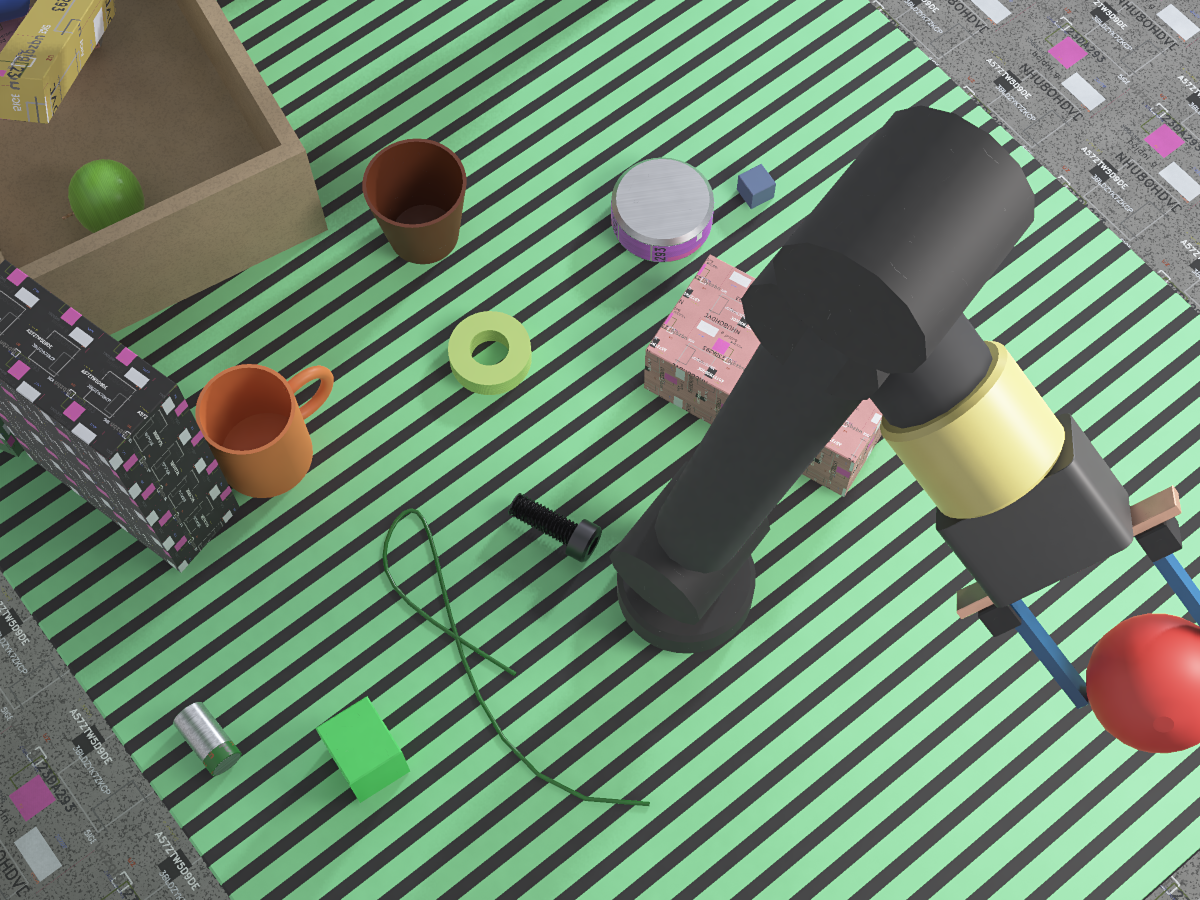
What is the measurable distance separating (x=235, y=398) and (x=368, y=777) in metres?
0.324

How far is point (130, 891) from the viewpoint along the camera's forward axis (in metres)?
2.158

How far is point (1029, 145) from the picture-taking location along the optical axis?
2576 mm

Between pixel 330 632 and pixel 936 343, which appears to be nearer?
pixel 936 343

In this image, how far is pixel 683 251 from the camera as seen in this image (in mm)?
1479

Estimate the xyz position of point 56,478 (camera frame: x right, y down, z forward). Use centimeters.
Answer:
(-43.0, 2.3, 141.8)

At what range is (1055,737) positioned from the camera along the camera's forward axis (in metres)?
1.329

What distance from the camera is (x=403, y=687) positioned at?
1.347 m

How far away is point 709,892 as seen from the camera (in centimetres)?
128.5

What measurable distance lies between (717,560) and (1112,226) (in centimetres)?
150.8

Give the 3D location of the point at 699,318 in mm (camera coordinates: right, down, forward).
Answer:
(77, -102, 1394)

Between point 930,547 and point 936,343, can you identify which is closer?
point 936,343

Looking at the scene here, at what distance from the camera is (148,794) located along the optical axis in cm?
220.6

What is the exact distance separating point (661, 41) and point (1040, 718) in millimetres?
671

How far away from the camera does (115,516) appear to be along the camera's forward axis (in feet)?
4.506

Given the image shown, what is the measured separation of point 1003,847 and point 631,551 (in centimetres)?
34.9

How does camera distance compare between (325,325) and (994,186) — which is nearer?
(994,186)
